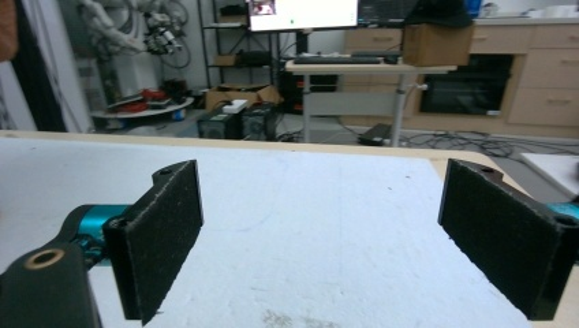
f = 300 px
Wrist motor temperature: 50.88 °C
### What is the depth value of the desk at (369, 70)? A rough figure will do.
Approx. 145 centimetres.

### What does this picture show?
It shows two black gripper fingers over an empty white tabletop, with a cluttered room behind it containing a screen, shelves, cables and a robot arm.

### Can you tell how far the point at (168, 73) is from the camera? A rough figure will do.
Approx. 348 centimetres.

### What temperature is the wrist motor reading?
The wrist motor reads 50.88 °C.

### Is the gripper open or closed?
The gripper is open.

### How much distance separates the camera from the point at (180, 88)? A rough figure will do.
Approx. 334 centimetres.

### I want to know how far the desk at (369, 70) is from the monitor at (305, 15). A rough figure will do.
Approx. 54 centimetres.

